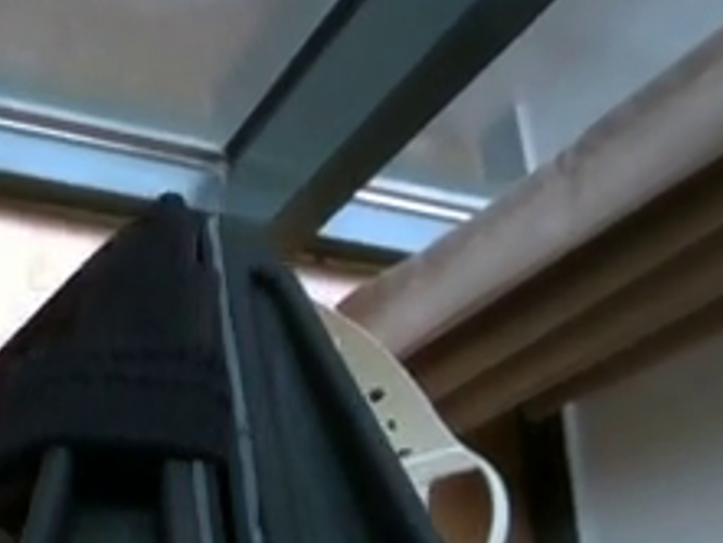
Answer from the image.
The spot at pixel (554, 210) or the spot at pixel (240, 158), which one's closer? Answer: The spot at pixel (554, 210)
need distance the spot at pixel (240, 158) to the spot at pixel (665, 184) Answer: Roughly 0.56 m
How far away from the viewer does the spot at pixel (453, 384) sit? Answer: Roughly 1.34 m
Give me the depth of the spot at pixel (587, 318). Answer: Roughly 1.21 m
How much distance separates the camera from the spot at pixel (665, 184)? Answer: Roughly 1.02 m
